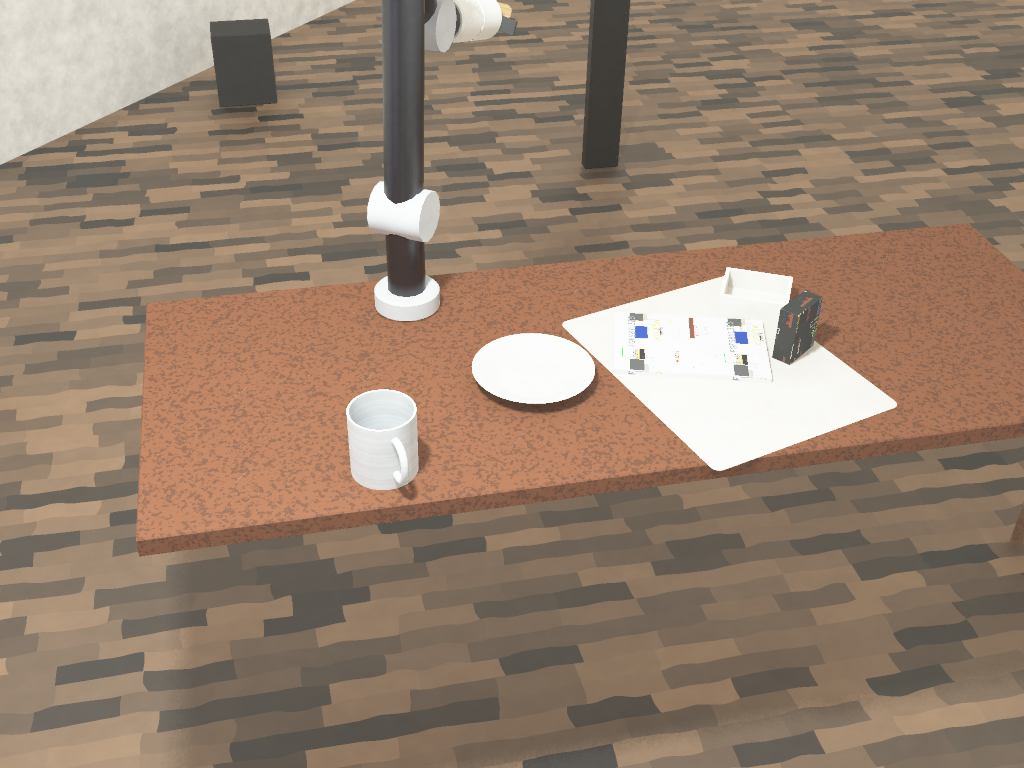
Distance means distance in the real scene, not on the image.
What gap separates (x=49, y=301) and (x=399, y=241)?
187.9cm

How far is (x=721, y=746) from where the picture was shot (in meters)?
2.16

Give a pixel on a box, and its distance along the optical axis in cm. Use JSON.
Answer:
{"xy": [797, 327], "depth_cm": 177.1}

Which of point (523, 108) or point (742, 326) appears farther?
point (523, 108)

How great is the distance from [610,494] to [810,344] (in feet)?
3.13

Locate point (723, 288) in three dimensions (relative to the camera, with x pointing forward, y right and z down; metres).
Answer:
(1.922, 0.339, -0.153)

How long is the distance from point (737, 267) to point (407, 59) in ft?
2.28

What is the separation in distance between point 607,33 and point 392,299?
2.23m

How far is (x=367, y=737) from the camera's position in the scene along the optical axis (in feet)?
7.08

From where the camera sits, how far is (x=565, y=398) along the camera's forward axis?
66.63 inches

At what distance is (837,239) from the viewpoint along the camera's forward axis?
2.13 metres

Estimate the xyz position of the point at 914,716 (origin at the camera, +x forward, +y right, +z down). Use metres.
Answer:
(2.219, 0.745, 0.616)

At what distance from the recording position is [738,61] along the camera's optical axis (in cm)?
494.2

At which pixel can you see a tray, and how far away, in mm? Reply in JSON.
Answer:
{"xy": [754, 294], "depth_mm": 1970}

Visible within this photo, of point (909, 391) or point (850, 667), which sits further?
point (850, 667)

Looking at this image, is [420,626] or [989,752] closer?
[989,752]

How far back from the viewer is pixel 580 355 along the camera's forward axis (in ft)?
5.87

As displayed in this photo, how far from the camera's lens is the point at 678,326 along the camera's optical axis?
73.83 inches

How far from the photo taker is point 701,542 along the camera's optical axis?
259.0 centimetres
